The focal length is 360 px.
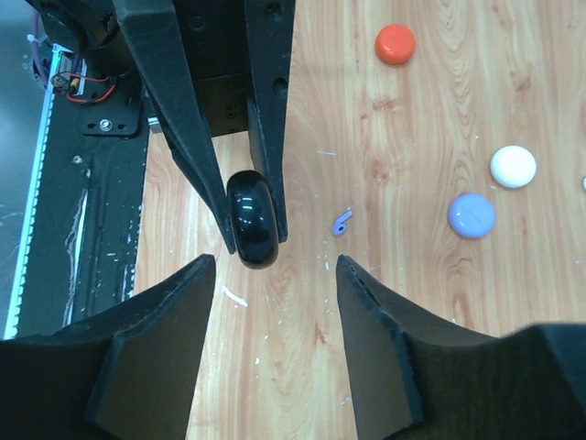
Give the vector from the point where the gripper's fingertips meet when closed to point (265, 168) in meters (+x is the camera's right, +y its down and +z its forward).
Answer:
(-0.006, -0.044, 0.031)

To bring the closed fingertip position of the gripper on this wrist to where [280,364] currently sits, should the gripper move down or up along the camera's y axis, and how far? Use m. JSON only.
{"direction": "down", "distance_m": 0.135}

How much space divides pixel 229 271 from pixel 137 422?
1.047ft

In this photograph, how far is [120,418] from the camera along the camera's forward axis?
0.070m

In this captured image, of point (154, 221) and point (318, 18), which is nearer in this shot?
point (154, 221)

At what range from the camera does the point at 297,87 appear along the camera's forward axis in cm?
44.0

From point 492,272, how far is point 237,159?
0.319 metres

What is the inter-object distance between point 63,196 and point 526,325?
54.9 cm

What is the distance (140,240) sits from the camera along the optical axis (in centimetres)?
39.8

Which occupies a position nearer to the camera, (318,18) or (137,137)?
(137,137)

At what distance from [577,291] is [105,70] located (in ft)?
1.936

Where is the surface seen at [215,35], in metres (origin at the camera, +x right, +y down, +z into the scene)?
(-0.034, -0.083, 0.161)

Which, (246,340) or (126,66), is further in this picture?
(126,66)

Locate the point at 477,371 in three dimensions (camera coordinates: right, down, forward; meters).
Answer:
(0.024, 0.020, 0.045)

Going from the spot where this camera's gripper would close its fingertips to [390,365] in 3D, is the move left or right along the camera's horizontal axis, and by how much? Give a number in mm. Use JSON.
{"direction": "right", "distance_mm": 27}

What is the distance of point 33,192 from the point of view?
1.319 feet

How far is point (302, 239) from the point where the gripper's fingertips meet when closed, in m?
0.254

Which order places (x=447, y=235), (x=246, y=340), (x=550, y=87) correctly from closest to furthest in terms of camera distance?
(x=246, y=340), (x=447, y=235), (x=550, y=87)

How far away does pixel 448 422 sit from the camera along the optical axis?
0.054 meters

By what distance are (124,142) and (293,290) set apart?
0.261 metres

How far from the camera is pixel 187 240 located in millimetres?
399

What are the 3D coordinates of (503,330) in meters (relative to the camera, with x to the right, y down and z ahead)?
(0.234, 0.124, 0.388)

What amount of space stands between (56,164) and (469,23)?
54.6 centimetres

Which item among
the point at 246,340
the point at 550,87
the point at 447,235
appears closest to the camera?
the point at 246,340

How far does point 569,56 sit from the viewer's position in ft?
1.505

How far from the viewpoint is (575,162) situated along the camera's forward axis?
0.429 metres

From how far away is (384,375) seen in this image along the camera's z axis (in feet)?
0.251
